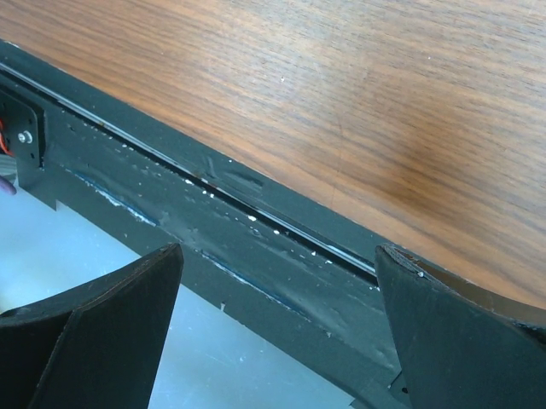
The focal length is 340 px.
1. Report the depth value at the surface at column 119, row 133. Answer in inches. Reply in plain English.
From the viewpoint of this photo, the surface at column 119, row 133 is 12.4 in away.
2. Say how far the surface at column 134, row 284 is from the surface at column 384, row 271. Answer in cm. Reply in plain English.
The surface at column 134, row 284 and the surface at column 384, row 271 sit about 9.5 cm from each other.
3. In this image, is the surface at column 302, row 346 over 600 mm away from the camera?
No.
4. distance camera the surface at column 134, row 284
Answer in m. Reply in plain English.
The depth of the surface at column 134, row 284 is 0.102 m.
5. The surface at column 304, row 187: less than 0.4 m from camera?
Yes.
